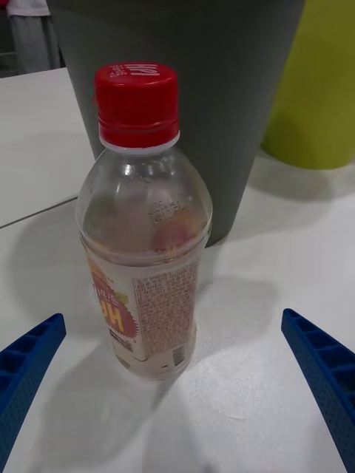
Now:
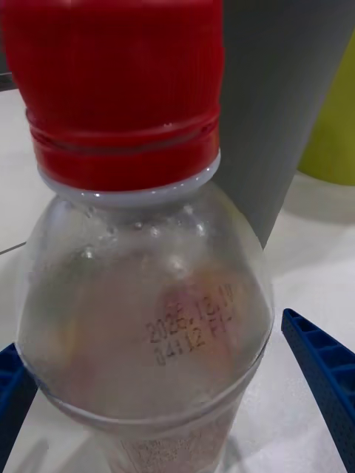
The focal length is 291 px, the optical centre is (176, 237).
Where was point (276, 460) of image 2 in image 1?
[233, 356]
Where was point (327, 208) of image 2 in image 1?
[292, 187]
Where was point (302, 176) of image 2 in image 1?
[275, 160]
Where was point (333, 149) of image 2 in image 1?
[299, 138]
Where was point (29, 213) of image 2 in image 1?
[41, 189]
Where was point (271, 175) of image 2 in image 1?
[234, 155]
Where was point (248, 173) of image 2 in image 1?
[216, 152]
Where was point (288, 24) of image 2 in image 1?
[236, 54]
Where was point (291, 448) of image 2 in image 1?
[244, 349]
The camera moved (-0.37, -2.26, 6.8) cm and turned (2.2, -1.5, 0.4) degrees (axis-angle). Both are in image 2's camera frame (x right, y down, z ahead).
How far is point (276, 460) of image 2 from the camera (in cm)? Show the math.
Match in image 1: (233, 356)
Lens distortion: small
Without the rotation = (233, 356) rotated by (-2.2, 1.5, -0.4) degrees = (243, 370)
Shift in y = 370 - 460 = -90 px
Pixels from centre = 370 - 237 = 133 px
Depth = (focal length * move down - pixels from centre * move ahead) / shift = (291 * (-2.26) - 133 * 6.8) / (-90) = (-657.66 - 904.4) / (-90) = -1562.06 / (-90) = 17.4 cm
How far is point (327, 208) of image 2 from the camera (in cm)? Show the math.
Match in image 1: (292, 187)
Lens distortion: small
Without the rotation = (292, 187) rotated by (-2.2, 1.5, -0.4) degrees = (300, 197)
Shift in x = 300 - 327 = -27 px
Pixels from centre = 300 - 176 = 124 px
Depth = (focal length * move right - pixels from centre * move ahead) / shift = (291 * (-0.37) - 124 * 6.8) / (-27) = (-107.67 - 843.2) / (-27) = -950.87 / (-27) = 35.2 cm
